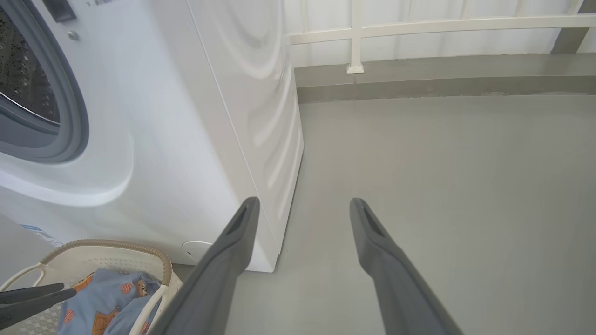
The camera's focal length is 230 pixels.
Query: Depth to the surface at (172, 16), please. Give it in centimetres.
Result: 17.7
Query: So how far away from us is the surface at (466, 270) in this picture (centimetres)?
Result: 42.2
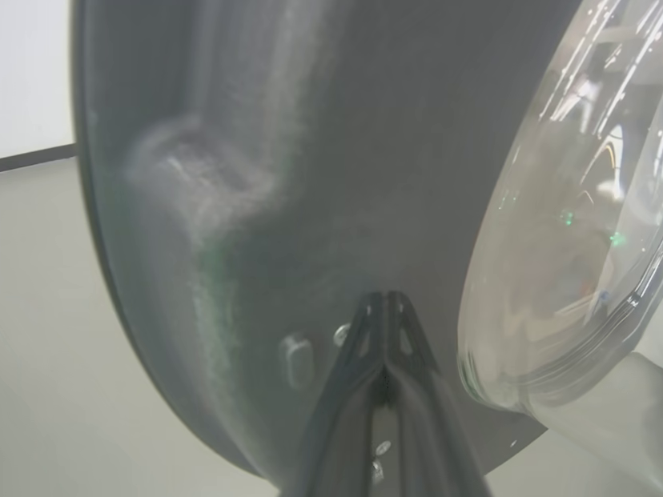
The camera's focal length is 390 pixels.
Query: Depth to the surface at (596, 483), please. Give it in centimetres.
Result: 44.5
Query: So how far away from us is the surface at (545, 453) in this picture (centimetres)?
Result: 48.9
